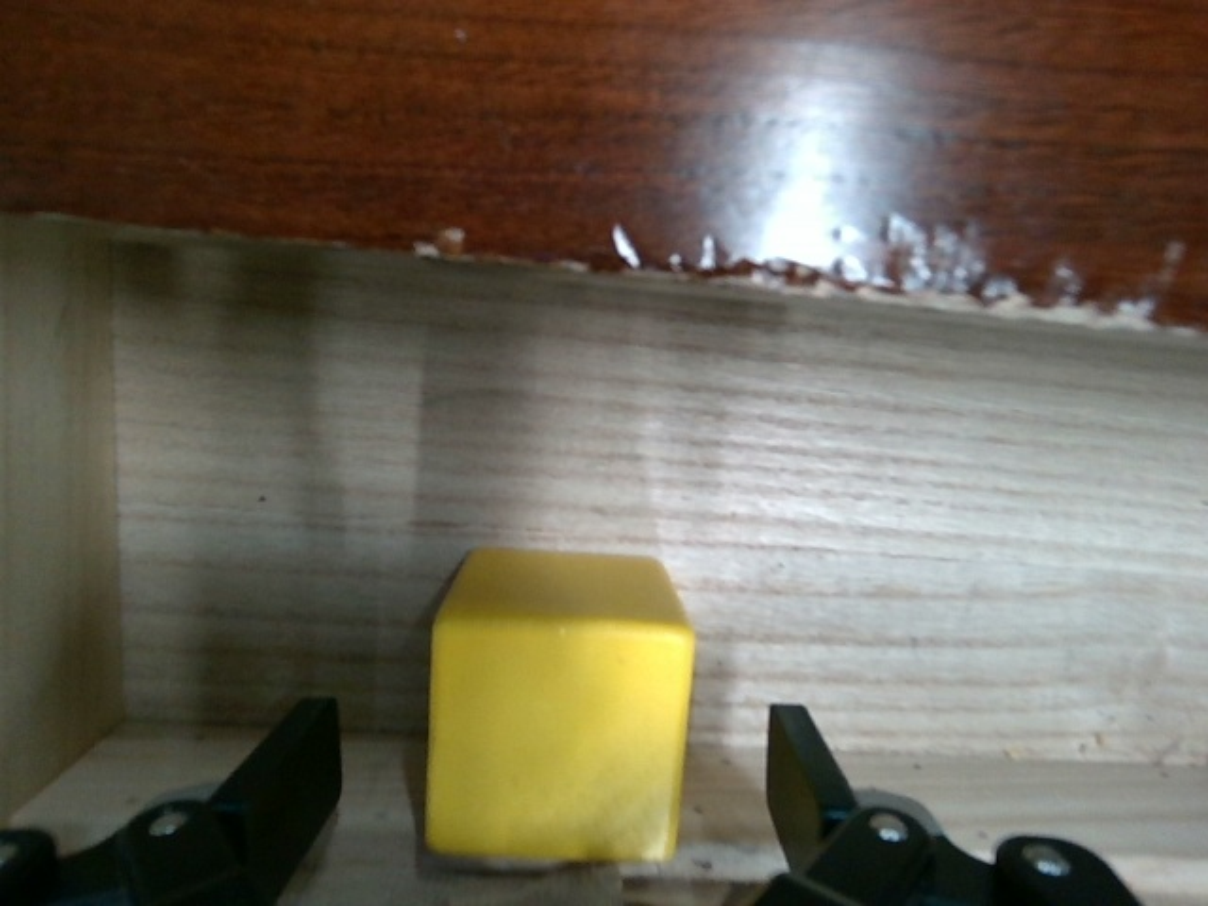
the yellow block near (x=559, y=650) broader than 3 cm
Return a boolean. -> True
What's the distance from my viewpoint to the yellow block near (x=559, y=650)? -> 136 mm
